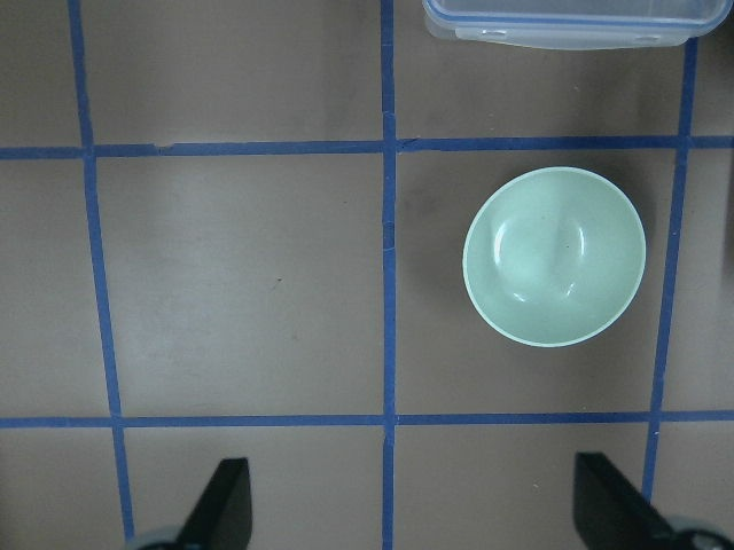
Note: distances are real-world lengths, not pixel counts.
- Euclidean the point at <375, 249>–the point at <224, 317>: 6 inches
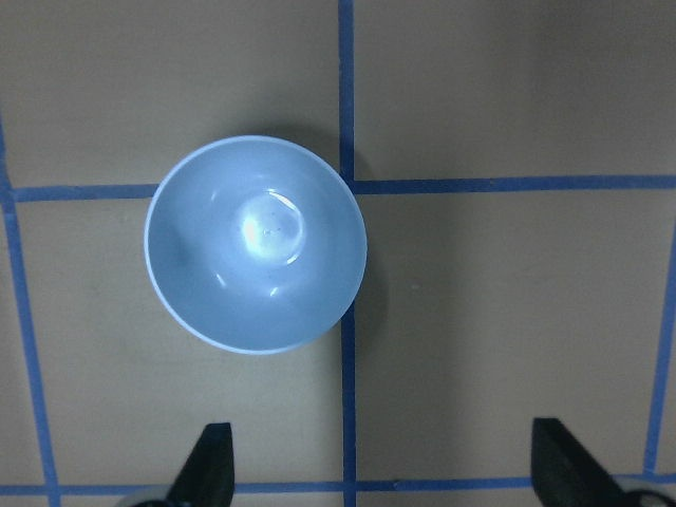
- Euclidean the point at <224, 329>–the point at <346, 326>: 4 inches
